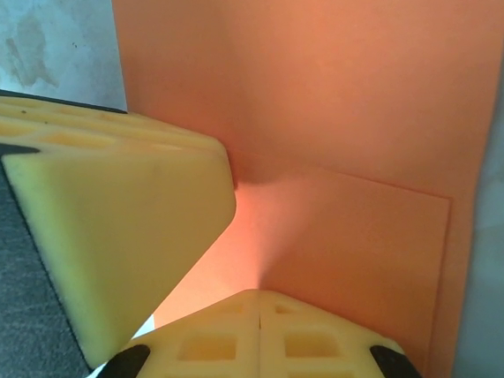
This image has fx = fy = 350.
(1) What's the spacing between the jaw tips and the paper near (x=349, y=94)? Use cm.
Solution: The paper near (x=349, y=94) lies roughly 6.1 centimeters from the fingertips.
